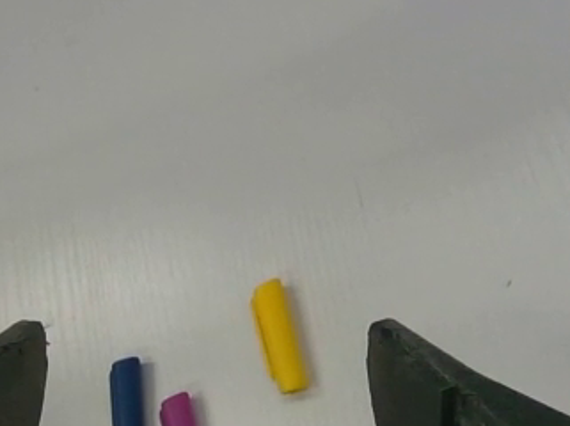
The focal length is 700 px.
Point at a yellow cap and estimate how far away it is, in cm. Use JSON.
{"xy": [279, 336], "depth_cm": 25.5}
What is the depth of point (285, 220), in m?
0.274
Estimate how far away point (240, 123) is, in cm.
29.1
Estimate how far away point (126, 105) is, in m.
0.312
